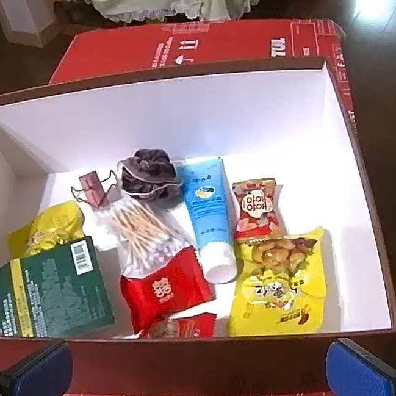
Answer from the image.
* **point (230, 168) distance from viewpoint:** 0.455 m.
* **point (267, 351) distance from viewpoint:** 0.236 m.
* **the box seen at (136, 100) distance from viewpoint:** 0.411 m.
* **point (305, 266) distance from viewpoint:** 0.352 m.
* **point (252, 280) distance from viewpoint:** 0.363 m.
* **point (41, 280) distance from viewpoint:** 0.366 m.
